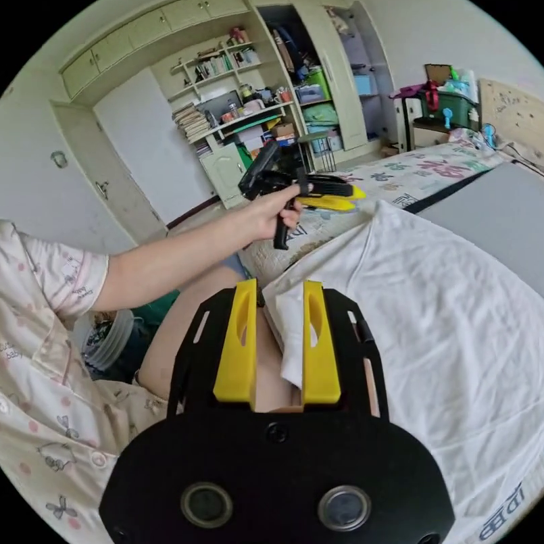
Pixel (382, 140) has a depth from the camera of 2.6 metres.
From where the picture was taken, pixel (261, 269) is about 0.5 metres away.
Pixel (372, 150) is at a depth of 2.7 metres.
